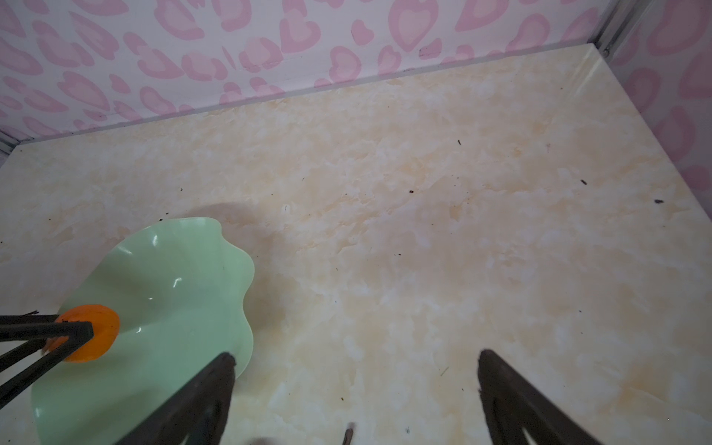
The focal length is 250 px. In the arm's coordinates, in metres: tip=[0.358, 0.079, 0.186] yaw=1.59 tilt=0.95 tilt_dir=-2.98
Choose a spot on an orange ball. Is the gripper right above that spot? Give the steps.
Orange ball: at (97, 314)
Going straight down, the gripper lands at: (386, 360)
Error right in the picture ≈ -0.276 m
Error up in the picture ≈ 0.040 m
Picture right, in the arm's axes = (cos(yaw), sin(yaw)) = (cos(1.59), sin(1.59)) = (-0.019, 1.000)
Picture up, in the arm's axes = (-sin(yaw), cos(yaw)) = (-1.000, -0.019)
Move = error right × picture right + error up × picture up = -0.276 × (-0.019, 1.000) + 0.040 × (-1.000, -0.019) = (-0.035, -0.277) m
Target = tip + move = (0.358, 0.079) + (-0.035, -0.277) = (0.323, -0.198) m
Distance to move = √((-0.035)² + (-0.277)²) = 0.279 m
Lined up (within 0.02 m)? 0.279 ≥ 0.02, so no
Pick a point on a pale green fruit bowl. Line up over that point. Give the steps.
Pale green fruit bowl: at (174, 277)
Going straight down, the gripper lands at: (386, 360)
Error right in the picture ≈ -0.259 m
Error up in the picture ≈ 0.089 m
Picture right, in the arm's axes = (cos(yaw), sin(yaw)) = (cos(1.59), sin(1.59)) = (-0.019, 1.000)
Picture up, in the arm's axes = (-sin(yaw), cos(yaw)) = (-1.000, -0.019)
Move = error right × picture right + error up × picture up = -0.259 × (-0.019, 1.000) + 0.089 × (-1.000, -0.019) = (-0.084, -0.261) m
Target = tip + move = (0.358, 0.079) + (-0.084, -0.261) = (0.274, -0.182) m
Distance to move = √((-0.084)² + (-0.261)²) = 0.274 m
Lined up before moving (within 0.02 m)? 0.274 ≥ 0.02, so no
